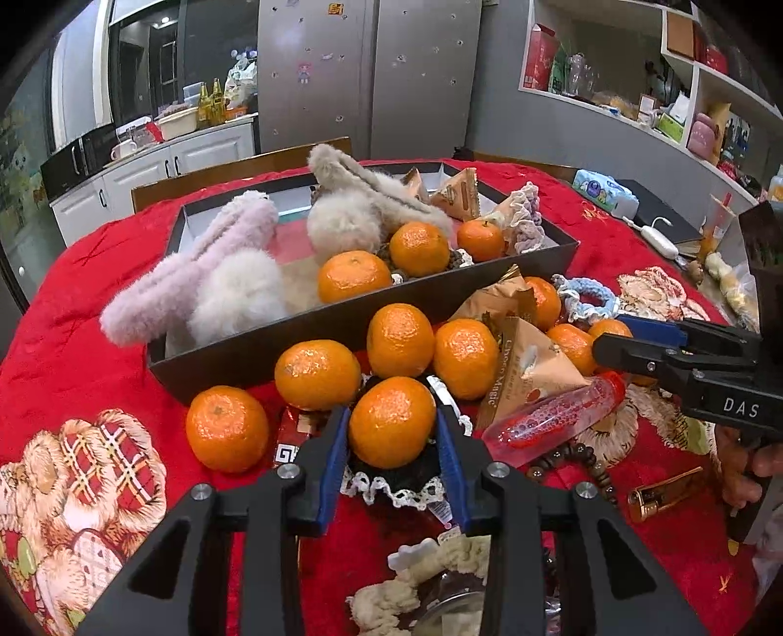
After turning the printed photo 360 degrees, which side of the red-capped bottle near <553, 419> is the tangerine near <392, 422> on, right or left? left
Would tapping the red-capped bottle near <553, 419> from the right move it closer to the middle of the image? yes
